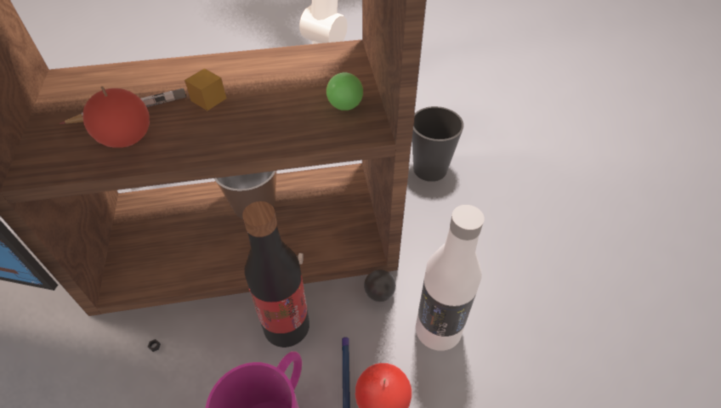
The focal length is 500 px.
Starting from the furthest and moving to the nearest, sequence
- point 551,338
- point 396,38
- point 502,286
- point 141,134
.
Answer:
point 502,286, point 551,338, point 141,134, point 396,38

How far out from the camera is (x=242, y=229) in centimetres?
72.5

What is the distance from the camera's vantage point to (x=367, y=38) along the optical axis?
1.964 ft

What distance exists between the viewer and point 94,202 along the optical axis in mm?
680

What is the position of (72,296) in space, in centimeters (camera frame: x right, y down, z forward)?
(-35.7, 11.4, 61.4)

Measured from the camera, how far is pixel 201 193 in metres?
0.771

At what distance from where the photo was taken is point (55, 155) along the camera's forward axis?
19.78 inches

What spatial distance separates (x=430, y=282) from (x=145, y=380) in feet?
1.198

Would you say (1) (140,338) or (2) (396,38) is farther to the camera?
(1) (140,338)

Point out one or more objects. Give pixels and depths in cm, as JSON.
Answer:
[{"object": "bottle", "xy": [451, 282], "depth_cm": 51.0}, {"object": "ball", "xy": [344, 91], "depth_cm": 51.9}]

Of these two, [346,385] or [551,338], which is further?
[551,338]

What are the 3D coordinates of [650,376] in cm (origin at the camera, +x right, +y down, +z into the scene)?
(35.2, 20.9, 60.1)

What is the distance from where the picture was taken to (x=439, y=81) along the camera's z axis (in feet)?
3.237

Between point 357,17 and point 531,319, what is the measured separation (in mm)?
799

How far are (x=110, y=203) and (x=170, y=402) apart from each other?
0.315 metres

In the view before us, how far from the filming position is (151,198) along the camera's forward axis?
30.10 inches

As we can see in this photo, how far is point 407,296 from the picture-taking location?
67.2 cm

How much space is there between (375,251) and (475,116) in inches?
14.56
